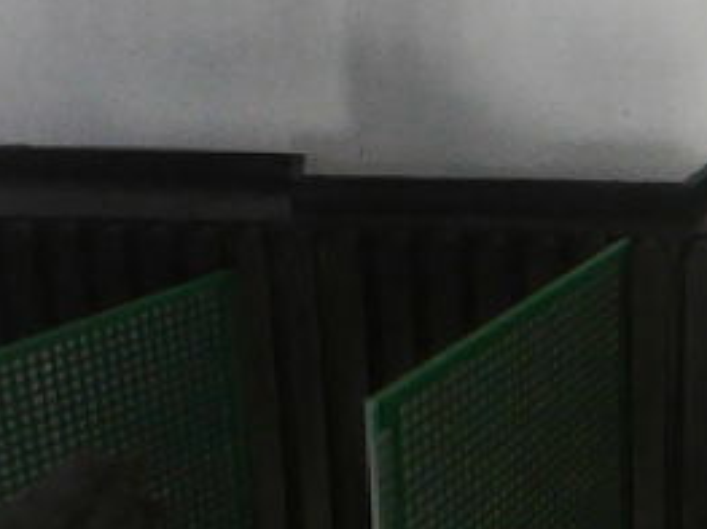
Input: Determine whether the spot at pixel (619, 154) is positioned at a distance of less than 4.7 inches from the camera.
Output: nope
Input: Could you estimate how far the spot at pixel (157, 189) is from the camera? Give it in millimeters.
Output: Somewhere near 278 millimeters.
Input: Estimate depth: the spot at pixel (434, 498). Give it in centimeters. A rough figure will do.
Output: It's roughly 19 centimeters from the lens.
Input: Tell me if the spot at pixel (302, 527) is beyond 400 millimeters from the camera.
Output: nope
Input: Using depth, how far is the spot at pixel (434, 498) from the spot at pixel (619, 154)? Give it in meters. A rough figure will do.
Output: Just about 0.10 meters.
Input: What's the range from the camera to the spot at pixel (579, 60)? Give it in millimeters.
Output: Its depth is about 260 millimeters.
